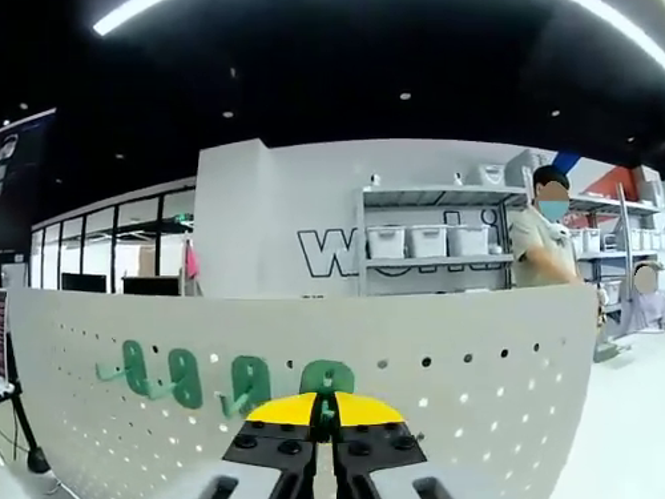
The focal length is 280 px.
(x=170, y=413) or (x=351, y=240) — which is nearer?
(x=170, y=413)

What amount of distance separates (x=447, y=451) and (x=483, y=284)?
106.87 inches

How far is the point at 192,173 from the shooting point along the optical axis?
11.021ft

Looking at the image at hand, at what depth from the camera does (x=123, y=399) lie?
6.37 inches

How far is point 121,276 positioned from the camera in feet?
11.159

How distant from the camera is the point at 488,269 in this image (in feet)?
8.100

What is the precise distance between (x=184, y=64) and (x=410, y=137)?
2380 mm

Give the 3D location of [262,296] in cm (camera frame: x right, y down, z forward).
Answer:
(-66.0, 44.0, 259.3)

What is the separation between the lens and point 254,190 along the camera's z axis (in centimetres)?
263.5

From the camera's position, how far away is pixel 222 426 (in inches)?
5.93

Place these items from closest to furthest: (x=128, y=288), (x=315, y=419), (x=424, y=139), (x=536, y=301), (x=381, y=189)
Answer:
(x=315, y=419) → (x=536, y=301) → (x=381, y=189) → (x=424, y=139) → (x=128, y=288)

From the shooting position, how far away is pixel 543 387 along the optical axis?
0.434ft

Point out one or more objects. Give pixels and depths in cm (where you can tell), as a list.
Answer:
- person (540, 248)
- pegboard (464, 389): 13.9 cm
- green hook (326, 378)

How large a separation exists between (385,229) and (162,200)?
10.537 feet

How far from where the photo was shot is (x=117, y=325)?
166 mm

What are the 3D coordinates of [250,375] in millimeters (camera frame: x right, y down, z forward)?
(-49, 76, 152)

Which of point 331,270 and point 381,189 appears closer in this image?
point 381,189

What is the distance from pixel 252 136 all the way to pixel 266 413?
124.02 inches
